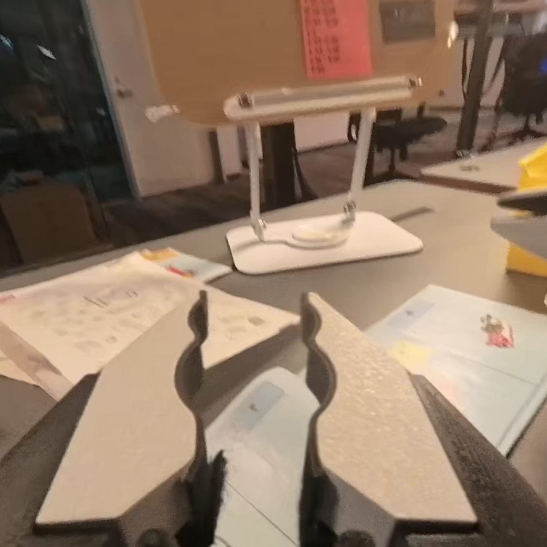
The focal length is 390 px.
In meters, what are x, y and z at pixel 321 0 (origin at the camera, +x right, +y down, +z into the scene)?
(0.046, -0.265, 0.437)

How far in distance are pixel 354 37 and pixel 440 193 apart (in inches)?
12.90

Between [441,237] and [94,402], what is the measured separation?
49.3cm

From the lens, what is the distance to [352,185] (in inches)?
21.76

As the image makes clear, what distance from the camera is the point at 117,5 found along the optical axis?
11.610ft

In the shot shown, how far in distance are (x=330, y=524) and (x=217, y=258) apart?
1.410 ft

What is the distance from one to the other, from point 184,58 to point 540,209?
0.330m

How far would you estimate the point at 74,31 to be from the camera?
143.09 inches

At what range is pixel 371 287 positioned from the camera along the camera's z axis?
0.390m

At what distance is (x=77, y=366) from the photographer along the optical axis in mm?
228

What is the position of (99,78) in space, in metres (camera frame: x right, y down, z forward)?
(-1.572, -1.693, 3.738)

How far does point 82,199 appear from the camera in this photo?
261.6cm

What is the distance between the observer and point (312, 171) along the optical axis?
4207 millimetres

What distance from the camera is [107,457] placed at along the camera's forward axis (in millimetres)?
67

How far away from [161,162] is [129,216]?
2.850 feet

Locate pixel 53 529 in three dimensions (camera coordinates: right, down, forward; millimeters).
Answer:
(-35, 41, 54)

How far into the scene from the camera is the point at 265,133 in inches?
122.51

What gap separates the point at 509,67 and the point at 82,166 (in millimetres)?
3913
